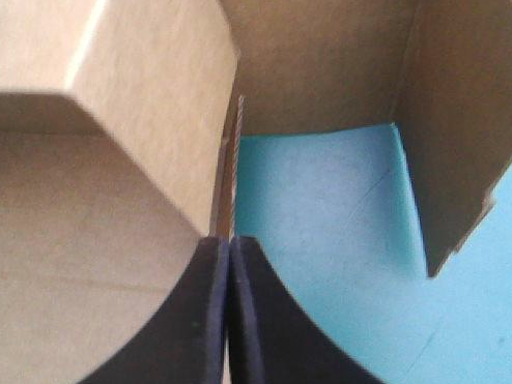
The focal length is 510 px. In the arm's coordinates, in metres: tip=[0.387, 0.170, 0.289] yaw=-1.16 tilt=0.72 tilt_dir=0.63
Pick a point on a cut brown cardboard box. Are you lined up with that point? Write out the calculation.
Cut brown cardboard box: pixel (384, 13)
Spot straight below the gripper: (285, 302)
Error right in the picture: about 0.055 m
Error up in the picture: about 0.124 m
Picture right, in the arm's axes = (cos(yaw), sin(yaw)) = (cos(-1.16), sin(-1.16)) = (0.399, -0.917)
Picture up, in the arm's axes = (-sin(yaw), cos(yaw)) = (0.917, 0.399)
Move = error right * picture right + error up * picture up = 0.055 * (0.399, -0.917) + 0.124 * (0.917, 0.399) = (0.136, -0.001) m
Goal = tip + move = (0.387, 0.170) + (0.136, -0.001) = (0.523, 0.169) m
Length of the move = sqrt(0.136^2 + (-0.001)^2) = 0.136 m
Lined up (within 0.02 m)? 0.136 >= 0.02, so no
